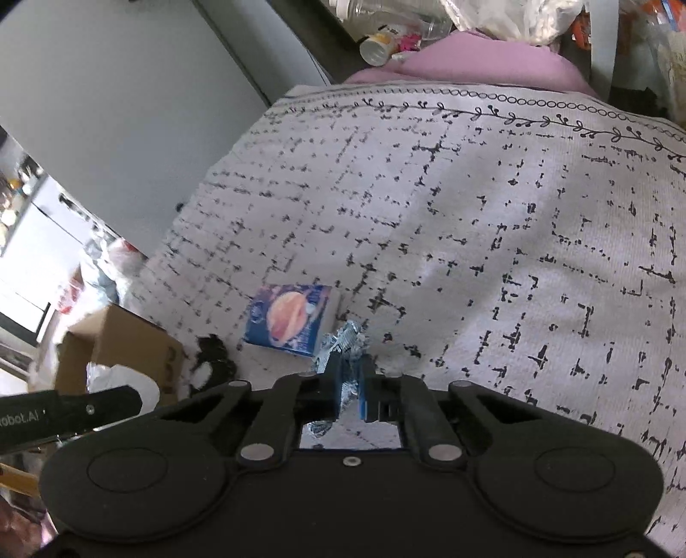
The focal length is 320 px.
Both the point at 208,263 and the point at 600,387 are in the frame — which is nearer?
the point at 600,387

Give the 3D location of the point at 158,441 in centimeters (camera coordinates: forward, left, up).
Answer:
(5.3, 4.1, -3.3)

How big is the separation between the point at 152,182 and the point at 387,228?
4.166ft

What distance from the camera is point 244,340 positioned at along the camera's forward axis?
0.795ft

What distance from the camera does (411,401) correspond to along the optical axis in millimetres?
80

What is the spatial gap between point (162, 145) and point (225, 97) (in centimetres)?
37.1

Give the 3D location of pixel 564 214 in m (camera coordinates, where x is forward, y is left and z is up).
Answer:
(0.186, -0.148, 0.048)

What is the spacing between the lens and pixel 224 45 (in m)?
1.065

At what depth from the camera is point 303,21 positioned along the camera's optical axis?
43.4cm

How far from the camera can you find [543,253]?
0.601 feet

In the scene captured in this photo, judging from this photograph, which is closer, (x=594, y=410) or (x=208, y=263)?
(x=594, y=410)

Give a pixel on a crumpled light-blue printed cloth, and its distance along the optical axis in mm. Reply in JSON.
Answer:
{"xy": [343, 344], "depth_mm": 140}

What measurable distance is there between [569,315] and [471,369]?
0.222 ft

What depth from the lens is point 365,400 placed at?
0.097 meters

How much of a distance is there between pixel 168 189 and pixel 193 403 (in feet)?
4.606

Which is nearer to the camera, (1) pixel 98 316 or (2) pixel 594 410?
(2) pixel 594 410

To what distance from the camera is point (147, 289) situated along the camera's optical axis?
1.220 ft

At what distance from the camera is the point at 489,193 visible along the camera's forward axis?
0.743 ft
